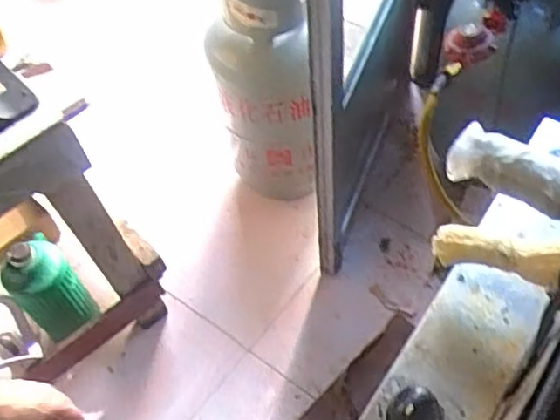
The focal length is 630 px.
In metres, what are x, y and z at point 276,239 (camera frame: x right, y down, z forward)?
(-0.008, 0.078, 1.679)

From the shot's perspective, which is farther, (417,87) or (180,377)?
(417,87)

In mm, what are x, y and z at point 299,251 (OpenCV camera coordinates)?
(52, 109, 1650)

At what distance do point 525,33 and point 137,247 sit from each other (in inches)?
38.63

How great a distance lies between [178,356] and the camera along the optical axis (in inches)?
60.26

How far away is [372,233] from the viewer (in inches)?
65.01

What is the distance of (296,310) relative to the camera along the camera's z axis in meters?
1.575

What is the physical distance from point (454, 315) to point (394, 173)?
1.075m

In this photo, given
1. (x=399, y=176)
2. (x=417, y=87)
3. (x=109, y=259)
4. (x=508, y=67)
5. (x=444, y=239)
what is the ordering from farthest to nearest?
(x=417, y=87), (x=399, y=176), (x=508, y=67), (x=109, y=259), (x=444, y=239)

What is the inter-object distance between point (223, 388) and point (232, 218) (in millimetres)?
496

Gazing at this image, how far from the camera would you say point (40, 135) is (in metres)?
0.952

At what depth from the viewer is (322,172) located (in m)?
1.556

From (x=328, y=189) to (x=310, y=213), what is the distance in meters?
0.138

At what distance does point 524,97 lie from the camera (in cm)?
153.0

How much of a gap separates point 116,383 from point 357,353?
0.568 meters

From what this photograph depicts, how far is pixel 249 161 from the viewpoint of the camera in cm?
164.7

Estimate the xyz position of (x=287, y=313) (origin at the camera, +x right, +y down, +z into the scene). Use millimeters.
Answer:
(19, 257, 1562)

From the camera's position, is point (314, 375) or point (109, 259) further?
point (314, 375)

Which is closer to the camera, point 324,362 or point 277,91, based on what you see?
point 277,91

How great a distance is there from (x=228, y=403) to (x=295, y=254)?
0.414m

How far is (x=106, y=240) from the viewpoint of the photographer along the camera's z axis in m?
1.223

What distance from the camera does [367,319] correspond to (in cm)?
153.0

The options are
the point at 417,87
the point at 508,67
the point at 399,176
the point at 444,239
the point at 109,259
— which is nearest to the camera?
the point at 444,239
